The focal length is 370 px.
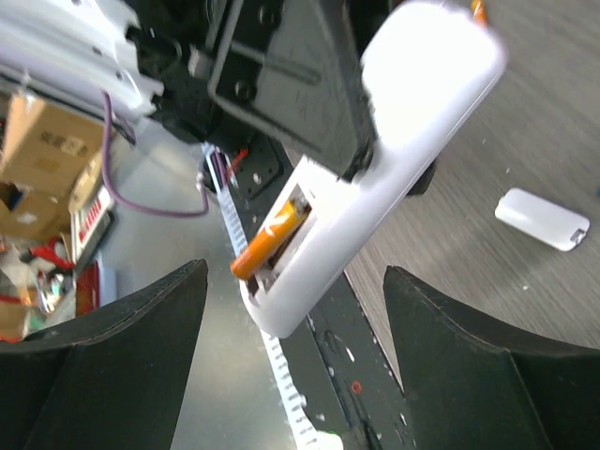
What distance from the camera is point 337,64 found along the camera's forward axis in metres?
0.112

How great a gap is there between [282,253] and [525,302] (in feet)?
0.694

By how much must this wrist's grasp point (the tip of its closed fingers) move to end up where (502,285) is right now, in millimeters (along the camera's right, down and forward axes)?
(157, 29, 130)

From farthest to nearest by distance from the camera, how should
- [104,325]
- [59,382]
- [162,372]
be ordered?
1. [162,372]
2. [104,325]
3. [59,382]

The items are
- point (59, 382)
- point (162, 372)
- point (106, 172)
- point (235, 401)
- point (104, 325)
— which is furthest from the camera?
point (235, 401)

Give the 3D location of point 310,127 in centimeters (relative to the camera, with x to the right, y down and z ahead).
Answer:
(0.3, -3.2, 12.1)

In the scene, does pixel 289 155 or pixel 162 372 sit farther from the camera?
pixel 289 155

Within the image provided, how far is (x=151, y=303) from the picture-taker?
0.316 ft

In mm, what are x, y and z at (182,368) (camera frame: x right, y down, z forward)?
(-39, 47, 118)

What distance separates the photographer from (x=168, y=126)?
0.405 metres

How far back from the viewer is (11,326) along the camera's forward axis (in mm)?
2631

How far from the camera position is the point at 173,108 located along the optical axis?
391 mm

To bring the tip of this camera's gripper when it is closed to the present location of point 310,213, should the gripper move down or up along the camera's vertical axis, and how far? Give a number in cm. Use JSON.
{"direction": "up", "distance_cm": 2.2}

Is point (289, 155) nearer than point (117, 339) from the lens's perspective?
No

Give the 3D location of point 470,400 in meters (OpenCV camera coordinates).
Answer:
(0.034, 0.036, 0.074)

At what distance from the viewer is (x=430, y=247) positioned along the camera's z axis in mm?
321

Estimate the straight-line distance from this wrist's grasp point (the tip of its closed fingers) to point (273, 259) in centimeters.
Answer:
1.3

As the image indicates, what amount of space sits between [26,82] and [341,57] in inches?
28.56

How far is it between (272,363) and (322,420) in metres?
0.082

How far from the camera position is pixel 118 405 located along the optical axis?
0.078 m

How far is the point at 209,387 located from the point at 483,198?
380 mm

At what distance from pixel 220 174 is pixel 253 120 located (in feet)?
1.365

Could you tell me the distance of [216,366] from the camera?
17.92 inches

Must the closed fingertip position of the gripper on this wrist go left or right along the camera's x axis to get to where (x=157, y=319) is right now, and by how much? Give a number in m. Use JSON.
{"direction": "left", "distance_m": 0.036}

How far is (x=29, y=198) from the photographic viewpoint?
270.3cm

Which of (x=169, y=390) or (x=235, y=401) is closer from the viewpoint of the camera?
(x=169, y=390)

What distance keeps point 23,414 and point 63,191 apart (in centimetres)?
102.1
